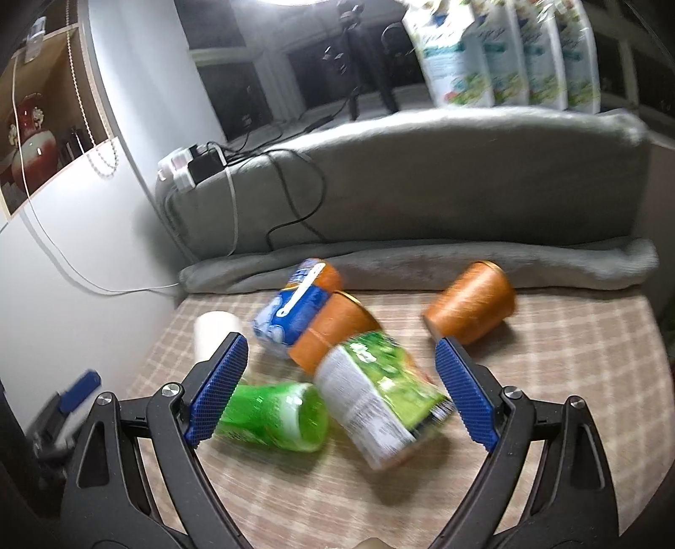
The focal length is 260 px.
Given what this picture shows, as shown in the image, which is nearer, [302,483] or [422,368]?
[302,483]

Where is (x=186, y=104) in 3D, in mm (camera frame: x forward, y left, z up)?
(506, 409, 433)

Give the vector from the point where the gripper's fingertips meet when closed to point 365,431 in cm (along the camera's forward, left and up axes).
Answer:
(2.2, -1.7, -7.5)

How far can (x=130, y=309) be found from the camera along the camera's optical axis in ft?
1.358

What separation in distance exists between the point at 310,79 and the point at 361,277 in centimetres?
99.7

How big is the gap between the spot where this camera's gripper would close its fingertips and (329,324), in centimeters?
12.4

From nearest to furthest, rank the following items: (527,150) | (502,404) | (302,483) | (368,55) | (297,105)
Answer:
(502,404)
(302,483)
(527,150)
(368,55)
(297,105)

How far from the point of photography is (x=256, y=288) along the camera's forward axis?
0.425 metres

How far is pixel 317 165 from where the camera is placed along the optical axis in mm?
306

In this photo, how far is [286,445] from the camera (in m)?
0.180

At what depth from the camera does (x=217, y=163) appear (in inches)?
14.80

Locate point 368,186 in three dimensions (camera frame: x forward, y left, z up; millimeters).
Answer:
(306, -36, 98)

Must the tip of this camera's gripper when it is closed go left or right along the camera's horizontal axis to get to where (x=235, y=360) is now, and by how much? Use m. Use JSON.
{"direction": "left", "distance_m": 0.046}

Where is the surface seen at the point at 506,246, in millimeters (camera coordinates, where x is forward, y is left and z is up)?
(263, -198, 24)

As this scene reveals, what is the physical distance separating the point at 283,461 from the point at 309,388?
91 mm

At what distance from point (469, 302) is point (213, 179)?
15.88 inches

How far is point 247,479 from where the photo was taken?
18.8cm

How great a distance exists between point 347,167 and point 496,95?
10.15 inches

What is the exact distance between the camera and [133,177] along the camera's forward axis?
41.4cm

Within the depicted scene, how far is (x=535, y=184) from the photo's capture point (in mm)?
228

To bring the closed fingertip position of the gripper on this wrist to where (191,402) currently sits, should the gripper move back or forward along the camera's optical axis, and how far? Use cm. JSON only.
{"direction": "back", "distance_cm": 6.3}

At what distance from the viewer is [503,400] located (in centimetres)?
6.5

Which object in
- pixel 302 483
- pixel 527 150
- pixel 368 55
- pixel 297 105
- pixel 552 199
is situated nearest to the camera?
pixel 302 483

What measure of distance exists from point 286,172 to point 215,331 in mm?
221

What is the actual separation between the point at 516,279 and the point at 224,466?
1.308 ft

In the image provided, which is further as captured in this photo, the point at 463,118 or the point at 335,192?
the point at 335,192

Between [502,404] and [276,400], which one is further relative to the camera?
[276,400]
